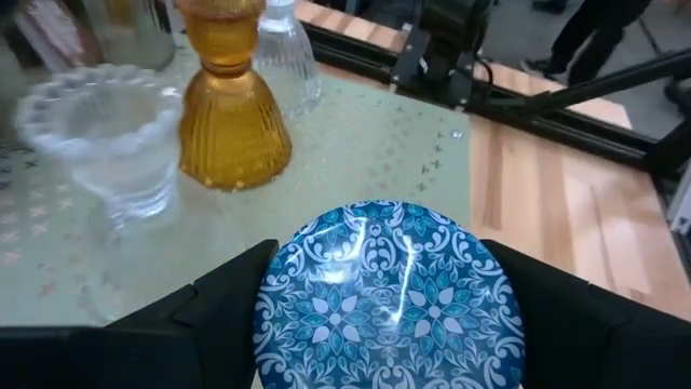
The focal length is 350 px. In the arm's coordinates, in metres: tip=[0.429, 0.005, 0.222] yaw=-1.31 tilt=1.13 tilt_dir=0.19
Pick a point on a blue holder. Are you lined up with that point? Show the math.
Blue holder: pixel (390, 297)
Spot straight below the gripper: (380, 259)
Offset right in the picture: about -0.002 m
Offset up in the picture: about -0.021 m
Picture right, in the arm's axes = (cos(yaw), sin(yaw)) = (cos(-1.31), sin(-1.31)) = (0.258, -0.966)
Picture up, in the arm's axes = (-sin(yaw), cos(yaw)) = (0.966, 0.258)
Move = offset right * picture right + offset up * picture up = -0.002 * (0.258, -0.966) + (-0.021) * (0.966, 0.258) = (-0.021, -0.003) m
New position = tip + move = (0.429, 0.005) + (-0.021, -0.003) = (0.408, 0.002) m
Length of the move = sqrt((-0.021)^2 + (-0.003)^2) = 0.021 m
Lined up (within 0.02 m)? 0.021 >= 0.02, so no
